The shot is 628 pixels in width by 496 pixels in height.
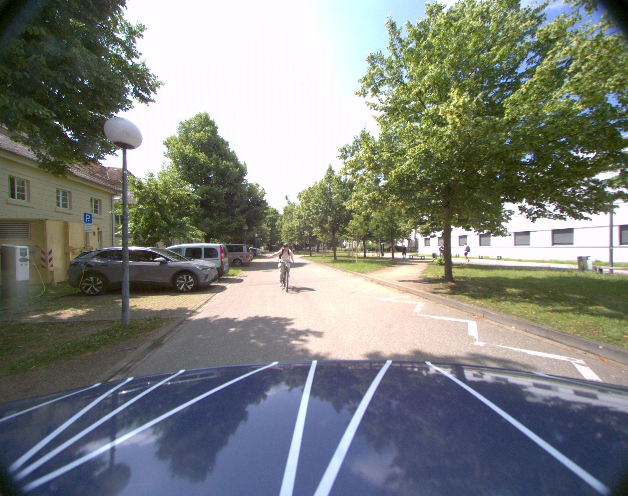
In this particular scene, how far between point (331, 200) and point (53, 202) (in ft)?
71.9

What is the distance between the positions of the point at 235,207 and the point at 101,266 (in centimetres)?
1665

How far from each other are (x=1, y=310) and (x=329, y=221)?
15971 millimetres

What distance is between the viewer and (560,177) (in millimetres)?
5749

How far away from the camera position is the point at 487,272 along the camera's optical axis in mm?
12278

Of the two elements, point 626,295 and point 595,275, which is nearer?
point 626,295

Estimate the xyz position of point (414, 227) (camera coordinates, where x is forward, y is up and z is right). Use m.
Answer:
(16.89, 1.73, 7.58)

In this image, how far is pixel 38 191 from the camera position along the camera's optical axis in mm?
16209

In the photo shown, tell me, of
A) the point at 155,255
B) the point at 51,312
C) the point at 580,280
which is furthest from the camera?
the point at 580,280

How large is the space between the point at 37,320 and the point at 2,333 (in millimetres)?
1059

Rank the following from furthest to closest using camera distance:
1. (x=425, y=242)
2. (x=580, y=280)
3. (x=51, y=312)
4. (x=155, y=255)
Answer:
1. (x=425, y=242)
2. (x=580, y=280)
3. (x=155, y=255)
4. (x=51, y=312)

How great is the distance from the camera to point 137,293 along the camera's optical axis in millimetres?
8444

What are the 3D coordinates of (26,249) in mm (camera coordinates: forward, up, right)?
(8268, 22, -10846)

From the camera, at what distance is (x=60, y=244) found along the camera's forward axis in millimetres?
8868

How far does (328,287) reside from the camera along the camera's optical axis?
8979 millimetres

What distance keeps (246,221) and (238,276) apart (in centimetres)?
878

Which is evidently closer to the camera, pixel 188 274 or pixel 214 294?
pixel 188 274

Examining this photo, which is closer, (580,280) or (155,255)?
(155,255)

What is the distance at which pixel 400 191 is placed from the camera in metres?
6.84

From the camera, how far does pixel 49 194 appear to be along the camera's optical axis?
17002 millimetres

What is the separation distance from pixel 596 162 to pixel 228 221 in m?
20.2

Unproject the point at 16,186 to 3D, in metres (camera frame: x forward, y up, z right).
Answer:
(14.96, 4.36, -20.30)

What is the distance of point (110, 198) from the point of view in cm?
2323
